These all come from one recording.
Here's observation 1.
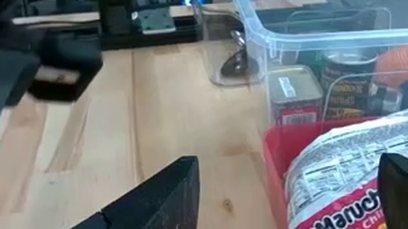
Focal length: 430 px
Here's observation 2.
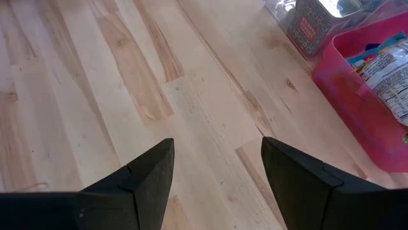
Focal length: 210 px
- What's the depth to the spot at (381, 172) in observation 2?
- About 26 cm from the camera.
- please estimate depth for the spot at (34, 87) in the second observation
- About 29 cm.
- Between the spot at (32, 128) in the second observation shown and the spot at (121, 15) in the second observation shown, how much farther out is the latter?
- The spot at (121, 15) in the second observation shown is farther by 8 cm.
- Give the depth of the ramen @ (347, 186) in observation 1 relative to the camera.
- Estimated at 23 cm.
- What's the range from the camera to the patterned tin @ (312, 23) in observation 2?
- Maybe 29 cm.
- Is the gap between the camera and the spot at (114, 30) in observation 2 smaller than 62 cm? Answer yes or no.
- yes
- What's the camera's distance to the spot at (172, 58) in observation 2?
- The depth is 32 cm.
